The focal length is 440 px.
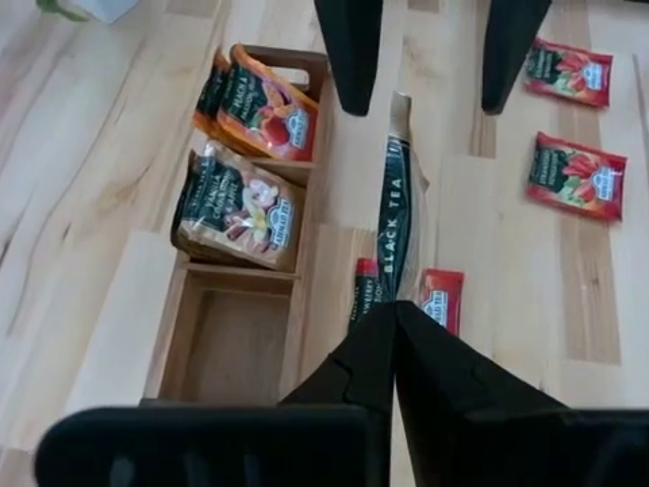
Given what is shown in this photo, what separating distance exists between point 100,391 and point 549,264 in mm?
316

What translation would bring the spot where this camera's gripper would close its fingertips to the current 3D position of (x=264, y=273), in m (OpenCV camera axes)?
(-0.053, -0.002, 0.152)

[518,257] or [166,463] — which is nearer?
[166,463]

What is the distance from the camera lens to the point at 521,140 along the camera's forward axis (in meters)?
0.35

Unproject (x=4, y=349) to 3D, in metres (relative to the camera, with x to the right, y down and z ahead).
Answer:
(-0.204, 0.068, 0.293)

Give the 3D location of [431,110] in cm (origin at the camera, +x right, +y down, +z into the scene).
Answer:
(9.1, -11.3, 36.6)

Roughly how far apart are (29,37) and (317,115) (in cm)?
27.9

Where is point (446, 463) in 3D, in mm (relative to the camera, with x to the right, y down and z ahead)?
(18, 33, 63)

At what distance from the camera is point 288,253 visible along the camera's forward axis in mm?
276

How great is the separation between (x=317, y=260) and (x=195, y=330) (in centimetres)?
9.3

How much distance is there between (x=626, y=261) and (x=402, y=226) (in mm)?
282

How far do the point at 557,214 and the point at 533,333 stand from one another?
0.323 feet

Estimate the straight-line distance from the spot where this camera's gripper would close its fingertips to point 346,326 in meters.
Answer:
0.19

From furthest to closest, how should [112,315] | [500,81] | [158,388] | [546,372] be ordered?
[112,315]
[546,372]
[158,388]
[500,81]

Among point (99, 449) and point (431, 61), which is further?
point (431, 61)

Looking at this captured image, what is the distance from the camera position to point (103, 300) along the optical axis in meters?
0.30

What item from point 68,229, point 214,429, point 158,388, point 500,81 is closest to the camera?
point 214,429

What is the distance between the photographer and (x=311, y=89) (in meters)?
0.32

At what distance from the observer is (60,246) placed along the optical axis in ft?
1.05

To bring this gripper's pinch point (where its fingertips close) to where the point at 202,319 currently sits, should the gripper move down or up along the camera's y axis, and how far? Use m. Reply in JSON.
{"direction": "down", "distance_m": 0.029}

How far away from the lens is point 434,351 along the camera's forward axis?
0.250 ft

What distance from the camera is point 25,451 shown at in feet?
0.88

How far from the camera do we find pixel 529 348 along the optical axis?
286 mm

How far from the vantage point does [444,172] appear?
0.34m

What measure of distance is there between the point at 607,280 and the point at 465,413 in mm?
311

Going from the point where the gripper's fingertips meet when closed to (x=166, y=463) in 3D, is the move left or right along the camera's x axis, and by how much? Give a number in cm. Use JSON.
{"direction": "left", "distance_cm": 3.1}

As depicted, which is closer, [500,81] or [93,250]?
[500,81]
